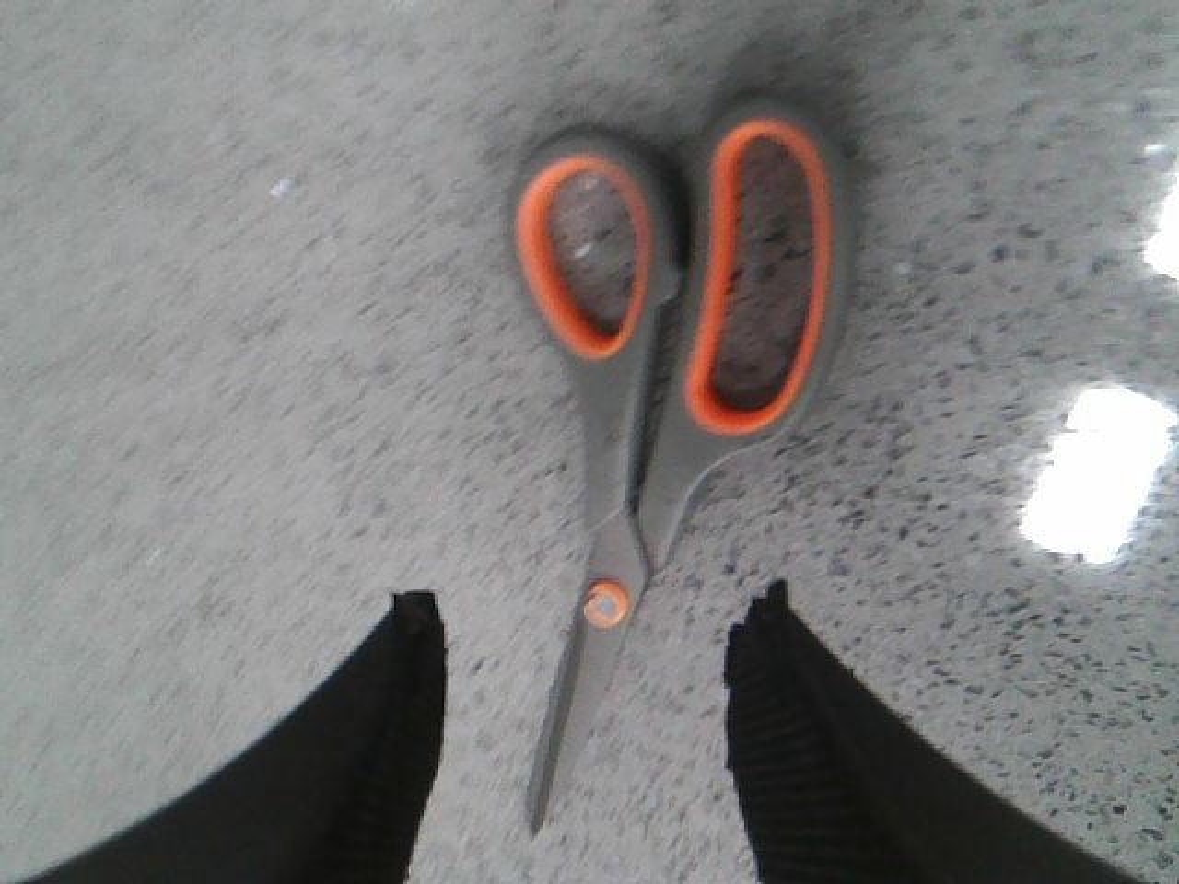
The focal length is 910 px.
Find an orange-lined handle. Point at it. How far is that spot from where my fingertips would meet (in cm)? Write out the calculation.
Where the fingertips would meet: pixel (587, 663), depth: about 11.6 cm
Orange-lined handle: pixel (571, 323), depth: about 21.0 cm
Forward = object depth - fingertip depth = 21.0 - 11.6 = 9.4 cm
Right of the fingertips: about -0.4 cm
Down from the fingertips: about -5.2 cm
Distance = sqrt(forward^2 + right^2 + down^2) = sqrt(9.4^2 + (-0.4)^2 + (-5.2)^2) = 10.7 cm
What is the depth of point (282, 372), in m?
0.255
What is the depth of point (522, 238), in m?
0.207
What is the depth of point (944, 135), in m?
0.177
